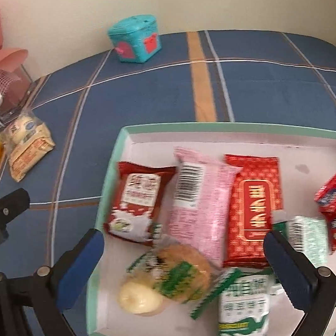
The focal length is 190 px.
So how far away from us is the filled box at pixel (241, 130) in this picture? 198 mm
Can you tell me which is farther away, the spot at (297, 111) or the spot at (196, 84)? the spot at (196, 84)
I'd like the distance from the camera to the spot at (211, 180). 158 mm
How far is the filled box at pixel (241, 130) to the spot at (107, 56)? 377 mm
What is the distance between the camera and the spot at (320, 47)? 298 mm
I'd like the distance from the camera to the spot at (98, 123). 275 mm
